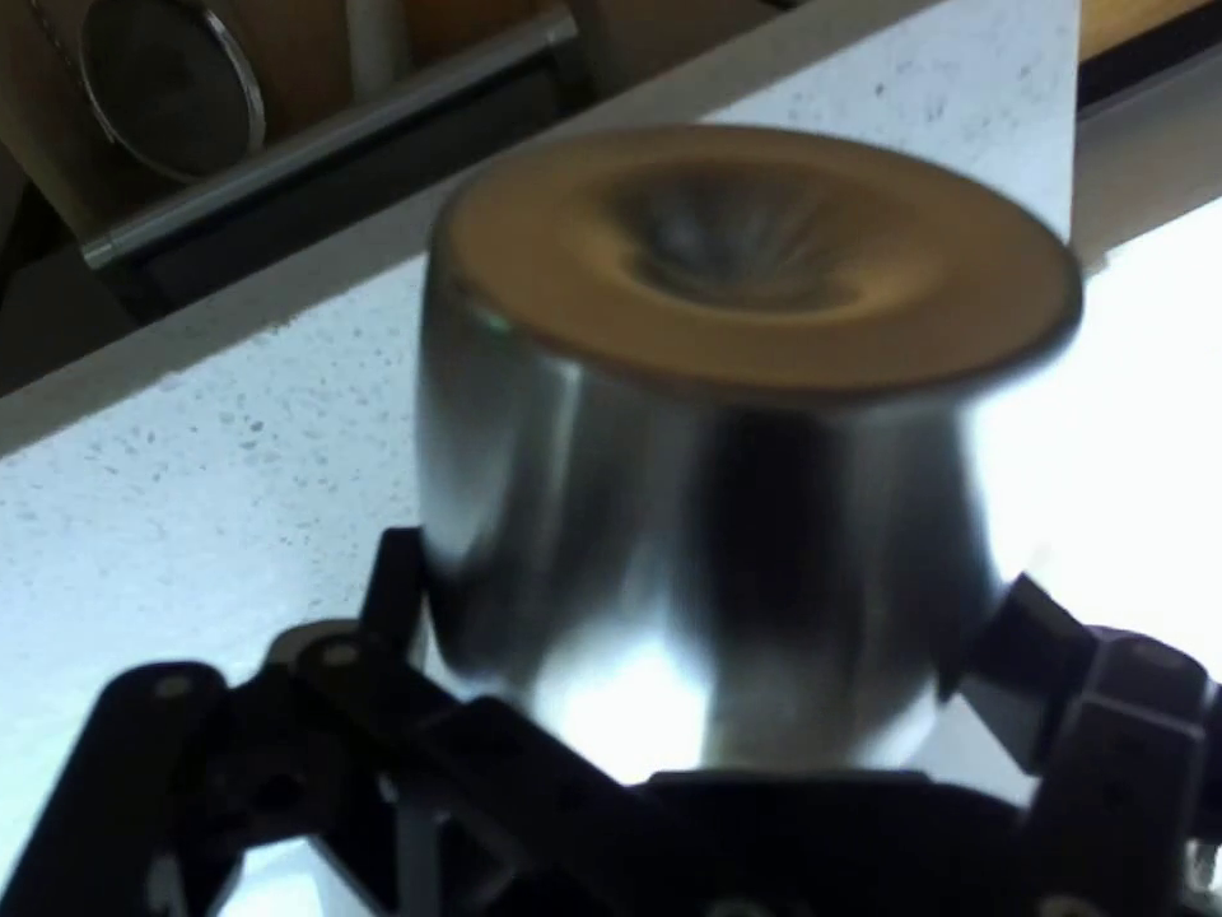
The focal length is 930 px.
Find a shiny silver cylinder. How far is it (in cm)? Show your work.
Position in the image: (742, 310)
Edge pixels: (420, 440), (1003, 470)
Span in the image = √((1003 - 420)² + (470 - 440)²) = 584 px
Actual span ≈ 7.0 cm
Distance = focal length × actual span / span in the image = 930 × 7.0 / 584 = 11.1 cm
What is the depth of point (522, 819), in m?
0.082
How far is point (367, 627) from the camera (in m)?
0.125
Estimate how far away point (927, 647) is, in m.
0.115
